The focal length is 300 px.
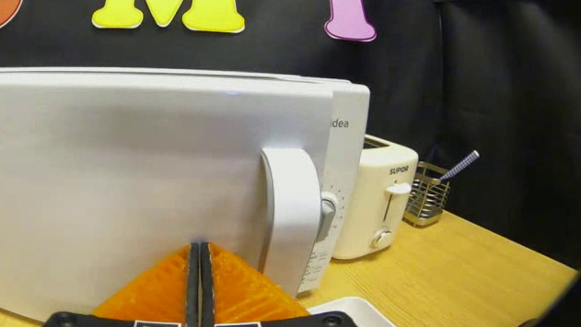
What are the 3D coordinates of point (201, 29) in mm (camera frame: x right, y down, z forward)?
(-169, -306, 512)

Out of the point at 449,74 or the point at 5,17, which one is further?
the point at 449,74

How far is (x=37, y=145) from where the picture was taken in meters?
0.097

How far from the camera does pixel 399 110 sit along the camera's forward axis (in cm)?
77.6

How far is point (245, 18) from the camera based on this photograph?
0.546 m

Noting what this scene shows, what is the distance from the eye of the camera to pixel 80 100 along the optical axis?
0.327 ft

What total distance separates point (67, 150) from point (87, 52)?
0.477 metres

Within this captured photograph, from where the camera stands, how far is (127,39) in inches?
17.70

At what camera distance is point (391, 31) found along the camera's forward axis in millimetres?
717

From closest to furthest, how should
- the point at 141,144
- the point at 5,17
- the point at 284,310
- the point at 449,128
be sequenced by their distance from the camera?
the point at 284,310
the point at 141,144
the point at 5,17
the point at 449,128

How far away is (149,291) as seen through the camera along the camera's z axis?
0.317 ft

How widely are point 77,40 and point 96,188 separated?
499 mm

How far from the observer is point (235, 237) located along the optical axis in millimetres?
153

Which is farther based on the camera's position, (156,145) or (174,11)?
(174,11)

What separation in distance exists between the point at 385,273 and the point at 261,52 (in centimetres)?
51.4

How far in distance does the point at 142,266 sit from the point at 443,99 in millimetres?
963

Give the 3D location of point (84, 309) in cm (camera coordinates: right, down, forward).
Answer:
(-11.9, 11.7, 13.5)
